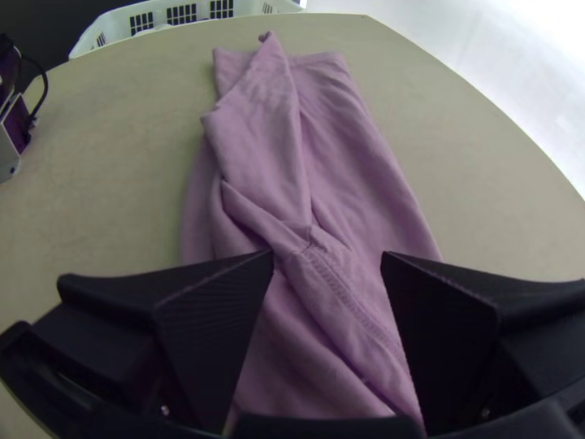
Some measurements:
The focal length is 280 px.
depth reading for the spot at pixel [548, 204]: 8.3 in
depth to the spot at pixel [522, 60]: 10.4 in
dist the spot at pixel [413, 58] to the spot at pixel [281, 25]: 9.5 in
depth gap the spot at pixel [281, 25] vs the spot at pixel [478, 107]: 4.2 in
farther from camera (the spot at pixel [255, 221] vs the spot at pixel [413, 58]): The spot at pixel [413, 58]
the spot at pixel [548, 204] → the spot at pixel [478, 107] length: 6.9 in
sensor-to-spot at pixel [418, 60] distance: 14.5 in
